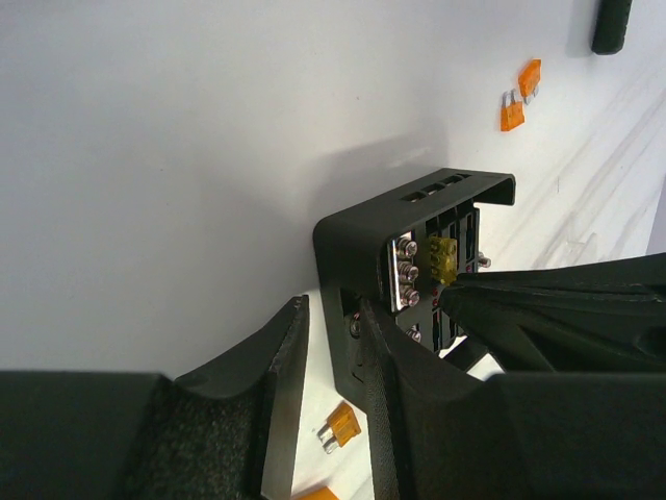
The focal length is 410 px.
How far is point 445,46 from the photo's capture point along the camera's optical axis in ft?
0.567

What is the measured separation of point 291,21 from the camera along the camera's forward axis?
0.123 metres

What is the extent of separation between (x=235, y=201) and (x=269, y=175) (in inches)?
0.56

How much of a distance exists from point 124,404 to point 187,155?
91 millimetres

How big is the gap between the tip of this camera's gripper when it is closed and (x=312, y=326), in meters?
0.015

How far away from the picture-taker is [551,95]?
25.0 centimetres

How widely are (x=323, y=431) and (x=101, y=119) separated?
0.482 ft

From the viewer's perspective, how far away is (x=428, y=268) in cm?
15.8

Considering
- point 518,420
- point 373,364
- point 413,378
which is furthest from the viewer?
point 373,364

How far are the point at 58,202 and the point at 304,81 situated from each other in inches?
3.10

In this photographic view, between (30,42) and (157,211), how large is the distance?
45 millimetres

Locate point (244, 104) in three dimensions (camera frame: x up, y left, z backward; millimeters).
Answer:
(43, 26, -119)

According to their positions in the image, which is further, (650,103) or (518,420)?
(650,103)

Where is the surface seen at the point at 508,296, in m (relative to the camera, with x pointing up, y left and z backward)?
(-0.015, -0.058, -0.134)

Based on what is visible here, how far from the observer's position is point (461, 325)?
0.159 meters

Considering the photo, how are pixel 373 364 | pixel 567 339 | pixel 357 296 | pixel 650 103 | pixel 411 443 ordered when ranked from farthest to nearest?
pixel 650 103 → pixel 357 296 → pixel 567 339 → pixel 373 364 → pixel 411 443

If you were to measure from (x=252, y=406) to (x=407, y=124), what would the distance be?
137 millimetres

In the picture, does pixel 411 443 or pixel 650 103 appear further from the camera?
pixel 650 103

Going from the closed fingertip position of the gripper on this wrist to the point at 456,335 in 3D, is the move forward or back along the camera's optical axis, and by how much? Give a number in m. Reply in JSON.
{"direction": "forward", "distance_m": 0.038}

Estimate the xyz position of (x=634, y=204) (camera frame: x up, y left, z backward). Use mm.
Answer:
(53, -338, -452)

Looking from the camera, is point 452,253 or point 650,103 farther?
point 650,103

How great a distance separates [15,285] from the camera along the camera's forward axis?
0.306 feet

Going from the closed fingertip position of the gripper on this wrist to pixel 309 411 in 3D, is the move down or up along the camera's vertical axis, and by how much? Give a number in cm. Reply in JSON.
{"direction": "down", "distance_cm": 4.9}

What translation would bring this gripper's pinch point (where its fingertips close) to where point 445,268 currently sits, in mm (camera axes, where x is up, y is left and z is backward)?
(12, -49, -7)

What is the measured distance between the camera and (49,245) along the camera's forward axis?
9.6 cm

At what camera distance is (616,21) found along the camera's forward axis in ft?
0.852

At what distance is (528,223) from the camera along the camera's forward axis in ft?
0.892
